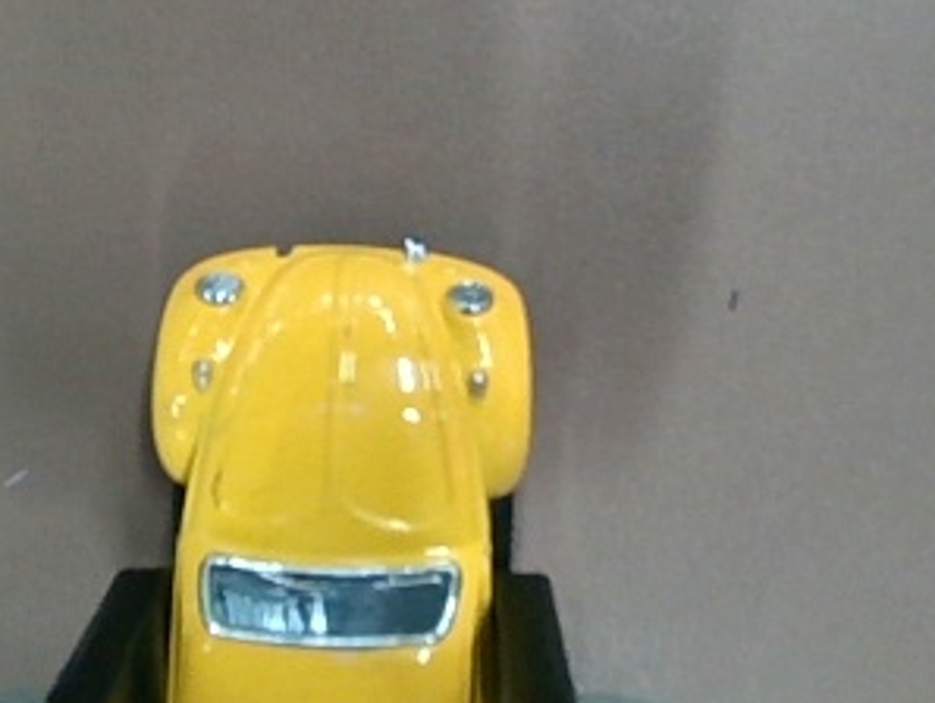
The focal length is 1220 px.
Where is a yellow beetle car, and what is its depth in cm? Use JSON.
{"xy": [337, 384], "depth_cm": 13.3}
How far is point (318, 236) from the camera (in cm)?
15.8
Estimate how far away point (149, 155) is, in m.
0.156
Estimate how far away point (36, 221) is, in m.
0.157
